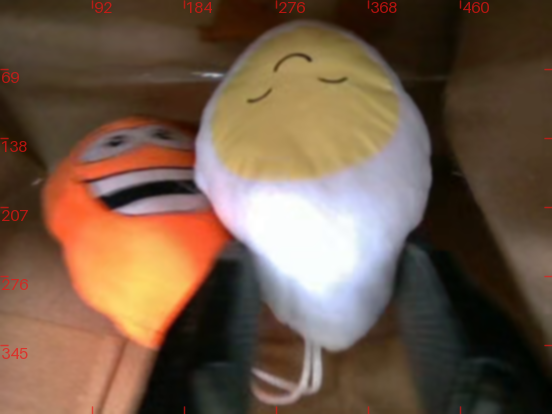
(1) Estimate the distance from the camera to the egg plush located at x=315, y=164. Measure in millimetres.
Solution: About 83 millimetres from the camera.
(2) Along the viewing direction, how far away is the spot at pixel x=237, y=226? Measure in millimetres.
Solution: Roughly 90 millimetres.
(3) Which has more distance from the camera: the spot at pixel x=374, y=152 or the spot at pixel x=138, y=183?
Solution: The spot at pixel x=138, y=183 is farther.
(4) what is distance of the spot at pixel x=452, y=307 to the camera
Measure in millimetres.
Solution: I'd estimate 70 millimetres.
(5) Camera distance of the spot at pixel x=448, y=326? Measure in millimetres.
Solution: The depth is 68 millimetres.
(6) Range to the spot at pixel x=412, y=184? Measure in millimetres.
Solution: I'd say 86 millimetres.
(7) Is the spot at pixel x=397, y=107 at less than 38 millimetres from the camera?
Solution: no
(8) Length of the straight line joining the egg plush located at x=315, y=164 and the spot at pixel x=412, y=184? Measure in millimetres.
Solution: My estimate is 23 millimetres.
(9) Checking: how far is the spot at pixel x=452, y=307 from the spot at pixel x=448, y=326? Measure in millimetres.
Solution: roughly 4 millimetres
